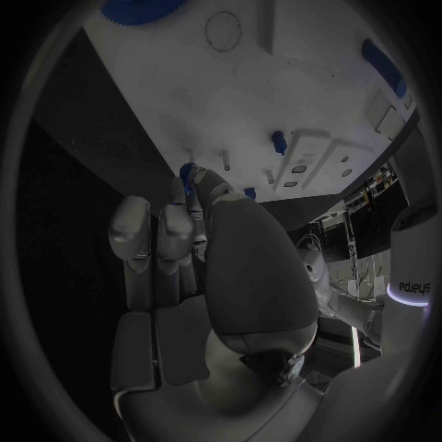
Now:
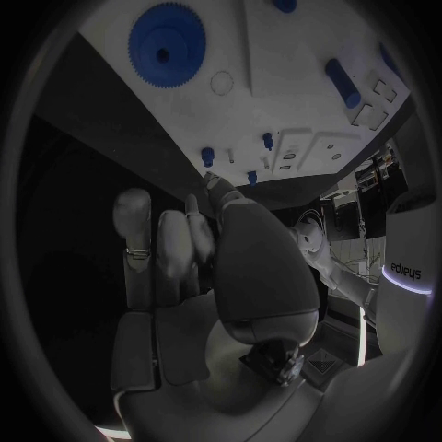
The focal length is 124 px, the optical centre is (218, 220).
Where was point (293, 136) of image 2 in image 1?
[310, 140]
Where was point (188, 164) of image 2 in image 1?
[166, 171]
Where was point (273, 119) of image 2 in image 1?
[289, 109]
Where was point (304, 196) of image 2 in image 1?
[299, 220]
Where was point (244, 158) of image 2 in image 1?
[243, 168]
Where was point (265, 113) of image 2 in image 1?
[281, 98]
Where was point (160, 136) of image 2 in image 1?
[126, 121]
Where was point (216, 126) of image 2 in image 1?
[209, 108]
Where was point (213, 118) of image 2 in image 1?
[204, 92]
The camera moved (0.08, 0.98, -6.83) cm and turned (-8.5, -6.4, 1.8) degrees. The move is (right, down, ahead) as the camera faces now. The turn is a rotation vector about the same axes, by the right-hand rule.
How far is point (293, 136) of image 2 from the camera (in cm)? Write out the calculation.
Match in image 1: (310, 140)
Lens distortion: too large to triangulate
Estimated depth ≈ 15.3 cm
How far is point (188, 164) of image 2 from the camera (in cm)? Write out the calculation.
Match in image 1: (166, 171)
Lens distortion: too large to triangulate
Estimated depth ≈ 22.5 cm
